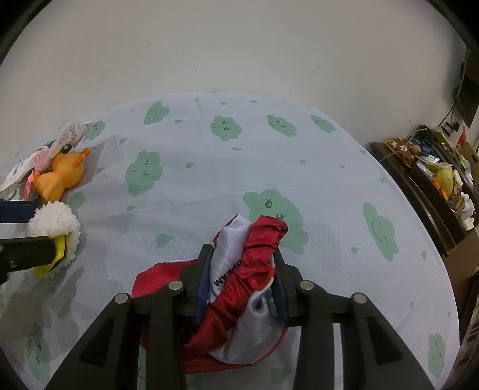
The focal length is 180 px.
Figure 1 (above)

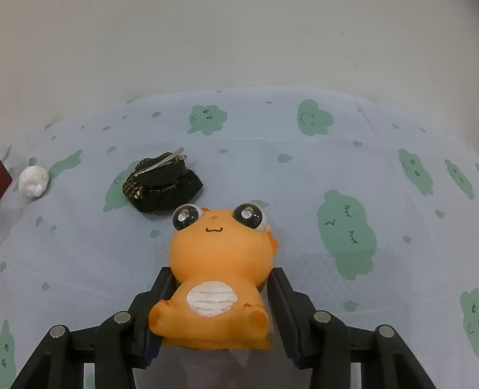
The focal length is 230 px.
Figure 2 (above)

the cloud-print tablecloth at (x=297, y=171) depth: 18.7 centimeters
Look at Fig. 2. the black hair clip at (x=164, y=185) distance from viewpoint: 15.9 centimeters
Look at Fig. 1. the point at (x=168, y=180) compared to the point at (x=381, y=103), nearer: The point at (x=168, y=180)
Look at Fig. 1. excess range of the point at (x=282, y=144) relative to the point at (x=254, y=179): 5.2 centimeters
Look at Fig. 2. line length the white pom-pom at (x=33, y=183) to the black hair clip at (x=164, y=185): 17.1 centimeters
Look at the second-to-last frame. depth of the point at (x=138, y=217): 13.9 centimeters
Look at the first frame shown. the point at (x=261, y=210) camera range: 15.5 centimeters
